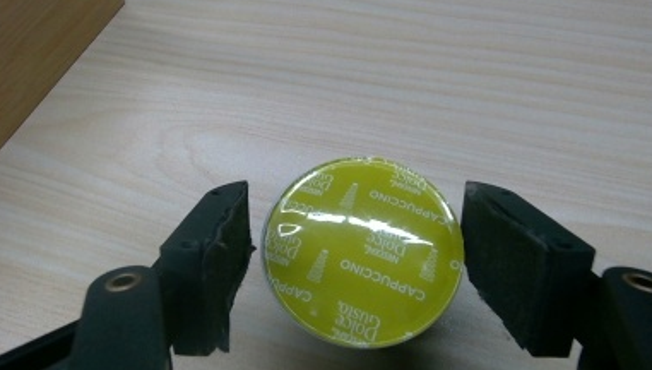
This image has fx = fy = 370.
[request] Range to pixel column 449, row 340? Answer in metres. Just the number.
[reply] 0.117
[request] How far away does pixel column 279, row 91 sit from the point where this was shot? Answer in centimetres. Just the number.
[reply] 17.5
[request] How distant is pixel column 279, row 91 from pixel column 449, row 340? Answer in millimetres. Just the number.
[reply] 125
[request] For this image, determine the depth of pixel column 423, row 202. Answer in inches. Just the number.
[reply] 3.5
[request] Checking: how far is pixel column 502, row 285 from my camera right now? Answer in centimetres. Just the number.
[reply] 7.8
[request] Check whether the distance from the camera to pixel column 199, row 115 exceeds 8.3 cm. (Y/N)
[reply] Y.
